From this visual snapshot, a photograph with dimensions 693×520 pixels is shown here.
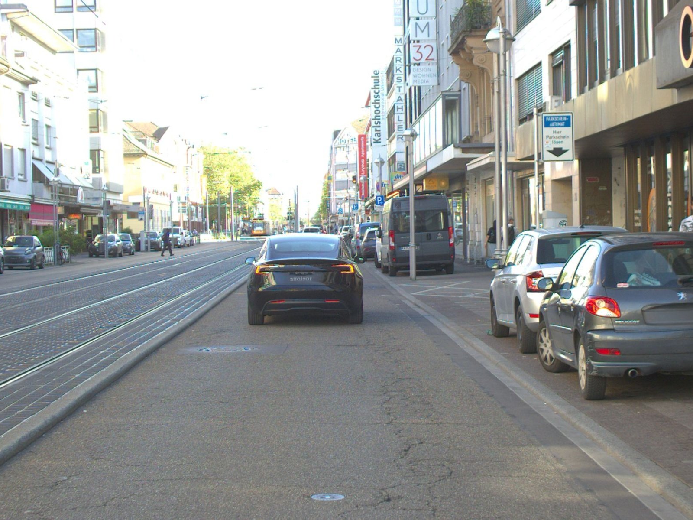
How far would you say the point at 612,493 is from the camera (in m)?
8.88

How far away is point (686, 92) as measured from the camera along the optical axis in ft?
63.8

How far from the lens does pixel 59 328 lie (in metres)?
22.3

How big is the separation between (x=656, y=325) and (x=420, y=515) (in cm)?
480

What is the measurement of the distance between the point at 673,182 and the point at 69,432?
18041mm

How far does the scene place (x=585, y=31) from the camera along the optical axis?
117 ft

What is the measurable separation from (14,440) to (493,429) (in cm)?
374

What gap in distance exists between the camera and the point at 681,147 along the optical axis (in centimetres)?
2707

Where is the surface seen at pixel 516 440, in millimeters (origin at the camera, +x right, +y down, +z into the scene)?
(1252, 1322, 10988)

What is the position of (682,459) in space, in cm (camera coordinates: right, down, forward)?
(221, 130, 978)

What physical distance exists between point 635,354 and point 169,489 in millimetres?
4913

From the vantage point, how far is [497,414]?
40.8 feet

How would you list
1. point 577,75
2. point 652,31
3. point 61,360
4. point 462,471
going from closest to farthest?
point 462,471
point 61,360
point 652,31
point 577,75

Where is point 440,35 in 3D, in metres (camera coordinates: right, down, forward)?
(4.51, -10.73, 71.49)

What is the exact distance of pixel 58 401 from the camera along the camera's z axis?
12624 mm

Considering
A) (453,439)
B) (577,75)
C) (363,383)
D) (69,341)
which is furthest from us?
(577,75)

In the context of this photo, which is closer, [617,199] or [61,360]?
[61,360]

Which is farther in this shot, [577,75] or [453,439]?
[577,75]

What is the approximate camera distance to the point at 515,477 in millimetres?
9316

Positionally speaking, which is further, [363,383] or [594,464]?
[363,383]

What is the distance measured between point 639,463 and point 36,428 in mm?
4357

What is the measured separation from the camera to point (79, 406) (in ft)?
40.2

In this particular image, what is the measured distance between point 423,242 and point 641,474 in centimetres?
3378
